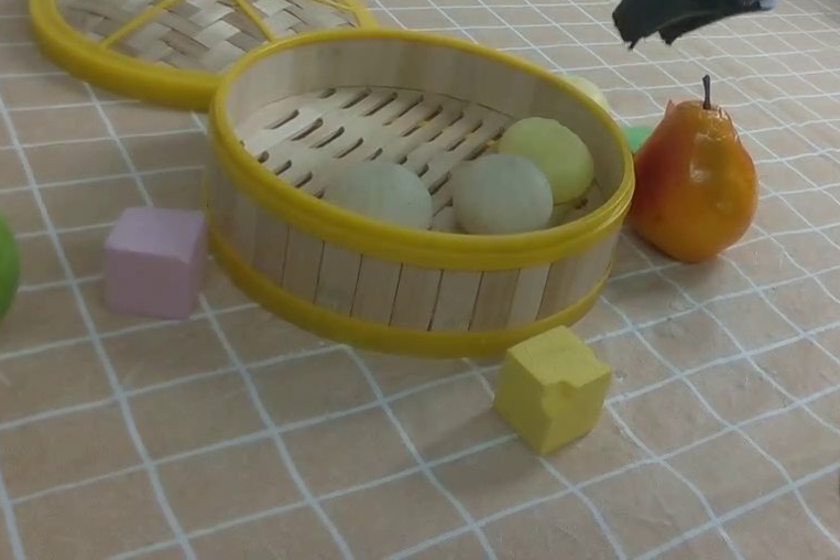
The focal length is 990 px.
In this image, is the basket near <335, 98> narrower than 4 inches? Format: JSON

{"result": false}

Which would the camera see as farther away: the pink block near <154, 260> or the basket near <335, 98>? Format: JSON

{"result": "basket"}

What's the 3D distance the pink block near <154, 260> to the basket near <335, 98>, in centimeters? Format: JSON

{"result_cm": 19.1}

